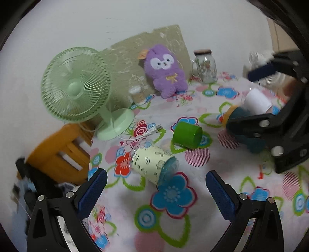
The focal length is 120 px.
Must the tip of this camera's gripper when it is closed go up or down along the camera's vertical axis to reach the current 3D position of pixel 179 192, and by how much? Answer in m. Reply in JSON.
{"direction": "down", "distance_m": 0.069}

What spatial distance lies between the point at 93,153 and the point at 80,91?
0.225 metres

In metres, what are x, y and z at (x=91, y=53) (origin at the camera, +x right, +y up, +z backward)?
(-0.160, 0.206, -0.213)

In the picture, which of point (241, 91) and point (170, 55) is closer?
point (241, 91)

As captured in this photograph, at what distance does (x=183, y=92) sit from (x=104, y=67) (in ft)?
1.021

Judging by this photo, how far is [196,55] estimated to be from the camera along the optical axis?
1.186 ft

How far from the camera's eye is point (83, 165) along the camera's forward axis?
592 mm

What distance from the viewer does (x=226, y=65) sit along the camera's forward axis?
535 millimetres

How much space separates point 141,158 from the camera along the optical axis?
20.1cm

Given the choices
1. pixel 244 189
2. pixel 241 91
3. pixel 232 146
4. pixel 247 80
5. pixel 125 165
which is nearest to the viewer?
pixel 244 189

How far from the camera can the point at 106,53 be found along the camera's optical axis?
14.21 inches

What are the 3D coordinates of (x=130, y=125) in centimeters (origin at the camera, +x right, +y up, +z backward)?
(-9.0, 3.3, -41.2)

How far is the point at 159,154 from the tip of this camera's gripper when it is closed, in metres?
0.068

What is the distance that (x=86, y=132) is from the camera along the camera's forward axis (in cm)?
48.2

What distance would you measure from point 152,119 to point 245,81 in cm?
43.2

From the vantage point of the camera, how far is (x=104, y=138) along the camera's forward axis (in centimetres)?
40.3

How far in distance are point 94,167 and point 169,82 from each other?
0.389 m

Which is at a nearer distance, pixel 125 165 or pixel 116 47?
pixel 125 165

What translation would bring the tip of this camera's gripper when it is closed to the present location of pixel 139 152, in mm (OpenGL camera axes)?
(-28, 4, -77)

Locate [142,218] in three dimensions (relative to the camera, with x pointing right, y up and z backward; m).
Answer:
(-0.025, -0.155, -0.181)

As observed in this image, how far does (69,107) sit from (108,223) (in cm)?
29.8

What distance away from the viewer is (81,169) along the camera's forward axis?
0.618m

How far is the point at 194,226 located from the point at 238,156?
6.11 inches

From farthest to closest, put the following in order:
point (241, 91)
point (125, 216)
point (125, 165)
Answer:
point (241, 91) → point (125, 165) → point (125, 216)

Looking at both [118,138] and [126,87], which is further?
[126,87]

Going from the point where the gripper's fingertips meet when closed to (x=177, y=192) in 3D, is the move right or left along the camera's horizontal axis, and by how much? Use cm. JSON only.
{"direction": "right", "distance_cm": 4.0}

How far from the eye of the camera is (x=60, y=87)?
209 mm
